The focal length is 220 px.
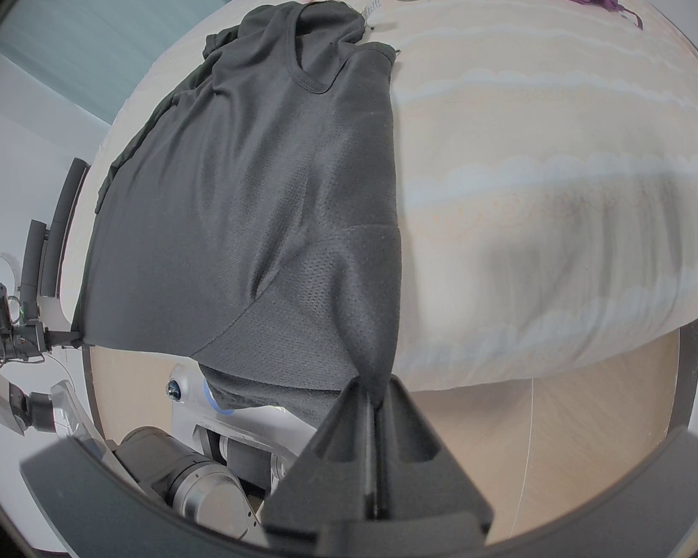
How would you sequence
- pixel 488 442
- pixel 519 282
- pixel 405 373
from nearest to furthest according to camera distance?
pixel 519 282
pixel 405 373
pixel 488 442

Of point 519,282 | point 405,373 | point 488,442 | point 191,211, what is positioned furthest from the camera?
point 488,442

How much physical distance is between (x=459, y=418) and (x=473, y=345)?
0.497 m

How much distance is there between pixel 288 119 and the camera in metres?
0.132

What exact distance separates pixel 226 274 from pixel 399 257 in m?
0.109

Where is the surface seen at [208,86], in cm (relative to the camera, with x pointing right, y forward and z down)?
(-16.3, 17.0, -20.9)

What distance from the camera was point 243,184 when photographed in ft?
0.434

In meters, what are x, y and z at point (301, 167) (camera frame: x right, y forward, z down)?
(-0.028, 0.117, -0.064)

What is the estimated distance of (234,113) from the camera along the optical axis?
0.149 metres

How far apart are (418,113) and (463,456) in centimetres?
65.8

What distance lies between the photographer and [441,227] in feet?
0.310

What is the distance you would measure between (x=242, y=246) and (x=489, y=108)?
0.558ft

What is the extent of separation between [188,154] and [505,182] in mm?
262

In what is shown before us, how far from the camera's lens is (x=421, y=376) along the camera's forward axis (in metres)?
0.101

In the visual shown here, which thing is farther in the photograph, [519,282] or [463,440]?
[463,440]

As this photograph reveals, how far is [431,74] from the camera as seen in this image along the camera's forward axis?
0.345 feet

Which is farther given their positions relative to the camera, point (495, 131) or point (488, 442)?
point (488, 442)

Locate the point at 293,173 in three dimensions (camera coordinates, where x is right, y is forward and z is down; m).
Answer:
(-0.033, 0.119, -0.060)

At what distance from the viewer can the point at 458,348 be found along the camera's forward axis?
3.58 inches

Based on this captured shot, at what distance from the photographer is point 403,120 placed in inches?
4.21

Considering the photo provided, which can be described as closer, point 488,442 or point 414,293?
point 414,293

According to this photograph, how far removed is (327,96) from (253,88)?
0.089 metres

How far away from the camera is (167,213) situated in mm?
168
